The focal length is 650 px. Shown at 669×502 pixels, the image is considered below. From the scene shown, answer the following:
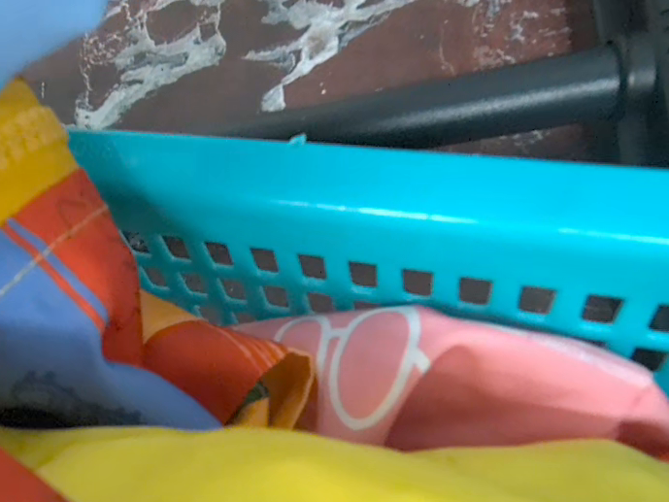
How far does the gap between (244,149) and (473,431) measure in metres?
0.07

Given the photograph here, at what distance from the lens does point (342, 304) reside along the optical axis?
0.14 metres

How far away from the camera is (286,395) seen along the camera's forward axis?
12.6 centimetres

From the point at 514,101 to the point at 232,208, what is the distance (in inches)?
4.47

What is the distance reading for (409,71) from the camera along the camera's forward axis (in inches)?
10.30

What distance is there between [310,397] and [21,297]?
5.9 centimetres

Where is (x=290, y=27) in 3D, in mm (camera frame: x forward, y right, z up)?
(280, -21, 82)

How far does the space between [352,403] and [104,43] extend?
0.757 feet

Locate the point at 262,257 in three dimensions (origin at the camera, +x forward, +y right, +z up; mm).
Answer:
(136, -16, -2)

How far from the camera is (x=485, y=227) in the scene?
0.12 m

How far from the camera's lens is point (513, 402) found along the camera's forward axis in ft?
0.42

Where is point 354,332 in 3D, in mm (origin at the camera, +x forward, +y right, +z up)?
(133, 3, -16)

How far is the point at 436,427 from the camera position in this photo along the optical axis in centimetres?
12.9

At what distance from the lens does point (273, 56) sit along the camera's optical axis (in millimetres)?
276

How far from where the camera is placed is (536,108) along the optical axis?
0.695 feet

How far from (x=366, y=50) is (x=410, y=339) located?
0.16 m

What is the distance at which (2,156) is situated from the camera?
10.0 cm
